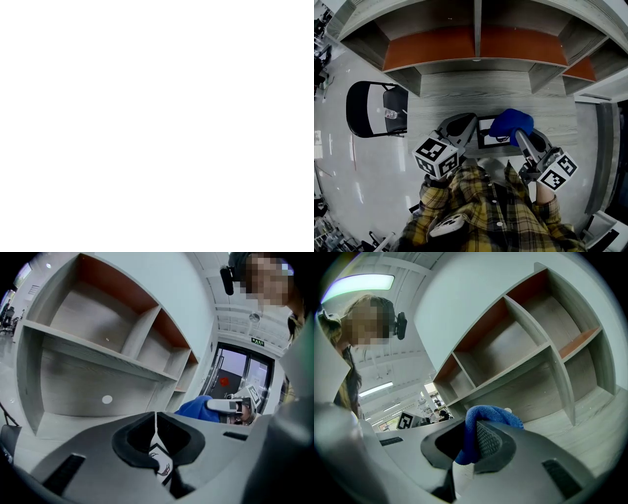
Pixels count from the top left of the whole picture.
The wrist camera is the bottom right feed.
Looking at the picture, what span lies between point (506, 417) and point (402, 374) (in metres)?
3.416

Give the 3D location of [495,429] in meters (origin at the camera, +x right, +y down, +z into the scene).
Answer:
(0.026, 0.052, 0.067)

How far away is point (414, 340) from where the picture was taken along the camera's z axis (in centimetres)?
158.5

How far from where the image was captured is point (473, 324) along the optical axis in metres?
0.245

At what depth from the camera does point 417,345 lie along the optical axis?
1789 mm

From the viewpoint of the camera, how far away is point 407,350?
5.422 ft

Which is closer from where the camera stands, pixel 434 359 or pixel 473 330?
pixel 473 330

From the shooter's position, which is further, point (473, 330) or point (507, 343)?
point (507, 343)

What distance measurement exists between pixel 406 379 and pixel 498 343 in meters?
3.786

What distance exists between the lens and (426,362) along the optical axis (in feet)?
8.874

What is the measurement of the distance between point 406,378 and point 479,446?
3.721 meters

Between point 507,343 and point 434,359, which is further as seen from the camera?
point 434,359

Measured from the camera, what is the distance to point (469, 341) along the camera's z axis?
1.087 ft

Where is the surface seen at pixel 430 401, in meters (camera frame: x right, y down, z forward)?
(-2.148, 1.165, 3.644)

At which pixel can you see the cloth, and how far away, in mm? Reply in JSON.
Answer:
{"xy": [472, 426], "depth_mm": 91}

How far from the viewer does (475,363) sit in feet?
1.367

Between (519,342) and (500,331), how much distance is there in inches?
4.08

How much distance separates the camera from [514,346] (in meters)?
0.296
